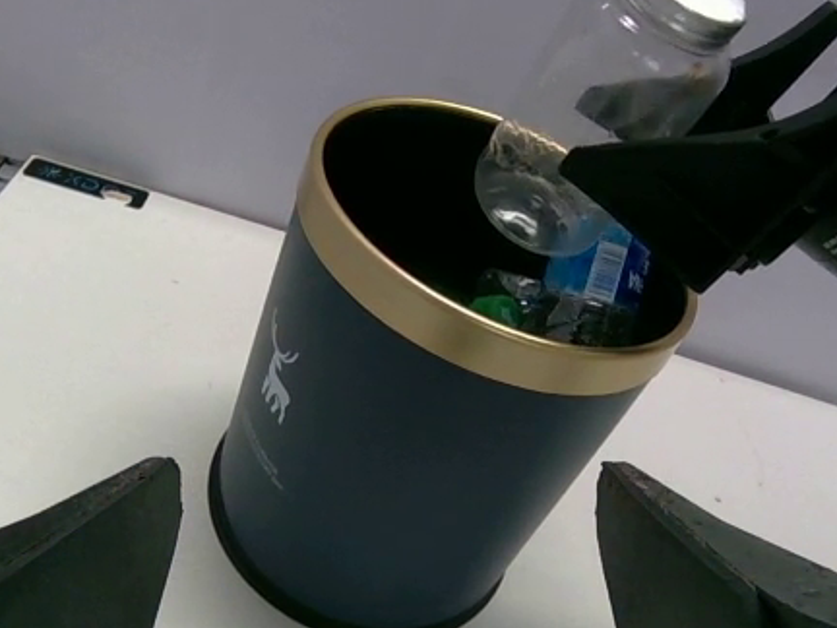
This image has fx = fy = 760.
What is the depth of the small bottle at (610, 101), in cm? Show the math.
Physical span: about 6.0 cm
Edges: (546, 52), (656, 137)
Apparent span = sqrt((656 - 546)^2 + (137 - 52)^2) = 139 px
Distance from the camera = focal length * physical span / apparent span = 760 * 6.0 / 139 = 32.8 cm
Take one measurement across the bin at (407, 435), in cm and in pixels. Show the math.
Physical span: about 19.6 cm
Edges: (274, 279), (561, 493)
Apparent span = sqrt((561 - 274)^2 + (493 - 279)^2) = 358 px
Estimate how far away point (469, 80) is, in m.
0.677
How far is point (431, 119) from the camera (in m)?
0.463
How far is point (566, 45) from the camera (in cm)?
31.4
